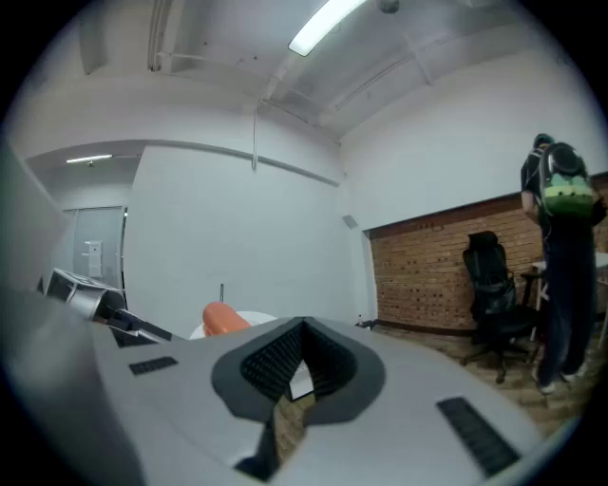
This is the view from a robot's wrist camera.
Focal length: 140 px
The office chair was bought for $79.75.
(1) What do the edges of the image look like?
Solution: The corners are dark and the view is curved, as with a fisheye lens.
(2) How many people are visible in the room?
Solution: One person
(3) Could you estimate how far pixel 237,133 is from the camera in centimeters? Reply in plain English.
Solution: I'd say 110 centimeters.
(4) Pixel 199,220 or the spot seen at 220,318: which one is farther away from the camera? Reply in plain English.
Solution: Probably pixel 199,220.
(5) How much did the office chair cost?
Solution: The office chair cost $79.75.
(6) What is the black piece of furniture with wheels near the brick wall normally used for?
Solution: It is an office chair, normally used for sitting at a desk.
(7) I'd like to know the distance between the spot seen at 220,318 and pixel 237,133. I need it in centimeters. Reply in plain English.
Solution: Close to 158 centimeters.
